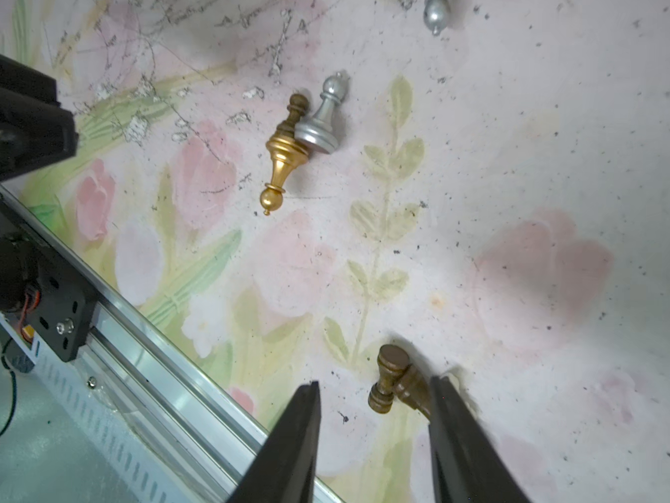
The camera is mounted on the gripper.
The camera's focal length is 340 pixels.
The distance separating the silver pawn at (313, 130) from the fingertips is 0.13 metres.
